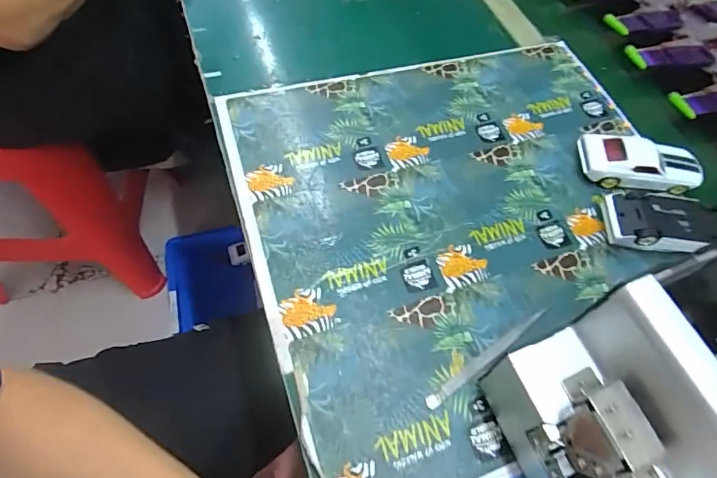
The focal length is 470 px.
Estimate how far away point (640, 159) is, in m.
0.48
